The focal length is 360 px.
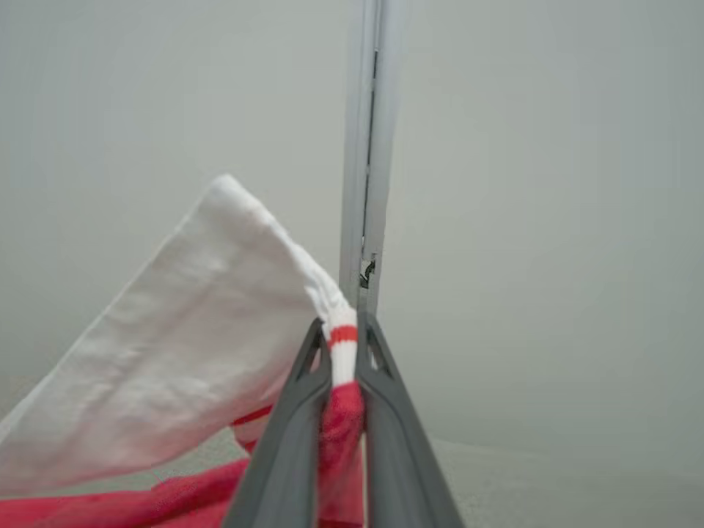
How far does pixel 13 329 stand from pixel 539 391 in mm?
976

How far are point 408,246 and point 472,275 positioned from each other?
103mm

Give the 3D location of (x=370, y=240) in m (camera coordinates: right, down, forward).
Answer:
(0.028, -0.035, 0.557)

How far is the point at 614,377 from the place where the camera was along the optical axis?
0.55m

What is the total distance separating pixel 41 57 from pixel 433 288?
707 millimetres

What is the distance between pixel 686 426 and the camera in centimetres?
55.4

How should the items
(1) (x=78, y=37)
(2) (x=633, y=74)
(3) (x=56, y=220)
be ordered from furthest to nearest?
1. (3) (x=56, y=220)
2. (1) (x=78, y=37)
3. (2) (x=633, y=74)

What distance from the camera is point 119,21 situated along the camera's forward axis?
1.645 ft

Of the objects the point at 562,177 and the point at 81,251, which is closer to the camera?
the point at 562,177

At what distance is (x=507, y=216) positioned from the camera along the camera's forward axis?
518 millimetres

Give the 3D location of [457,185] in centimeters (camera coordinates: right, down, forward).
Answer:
(14.7, -11.0, 51.6)

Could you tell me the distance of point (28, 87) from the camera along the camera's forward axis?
542 millimetres

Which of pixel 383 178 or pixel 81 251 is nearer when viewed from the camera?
pixel 383 178

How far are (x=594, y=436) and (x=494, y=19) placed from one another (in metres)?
0.63

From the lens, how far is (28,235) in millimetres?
614

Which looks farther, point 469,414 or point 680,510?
point 469,414

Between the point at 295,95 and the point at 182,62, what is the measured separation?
0.573ft

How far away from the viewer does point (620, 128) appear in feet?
1.53

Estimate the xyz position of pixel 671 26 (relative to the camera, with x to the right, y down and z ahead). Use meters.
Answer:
(0.379, -0.282, 0.424)

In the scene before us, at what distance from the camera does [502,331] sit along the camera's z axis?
563mm

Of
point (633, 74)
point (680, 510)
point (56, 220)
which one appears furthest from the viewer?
point (56, 220)

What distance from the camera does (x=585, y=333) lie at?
54.3cm

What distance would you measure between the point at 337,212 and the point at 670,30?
18.23 inches
